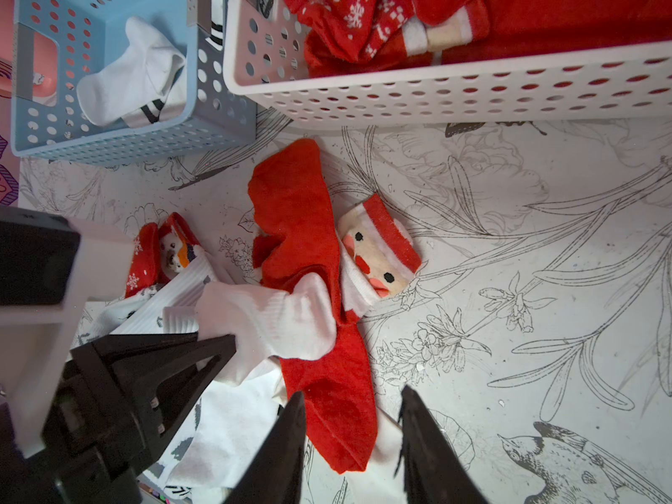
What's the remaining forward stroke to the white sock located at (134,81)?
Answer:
33.3 centimeters
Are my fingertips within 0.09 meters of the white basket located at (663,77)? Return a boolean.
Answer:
False
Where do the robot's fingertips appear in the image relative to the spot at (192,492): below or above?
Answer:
Above
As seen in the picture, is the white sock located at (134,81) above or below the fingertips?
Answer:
Above
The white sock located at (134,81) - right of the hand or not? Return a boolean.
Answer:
False
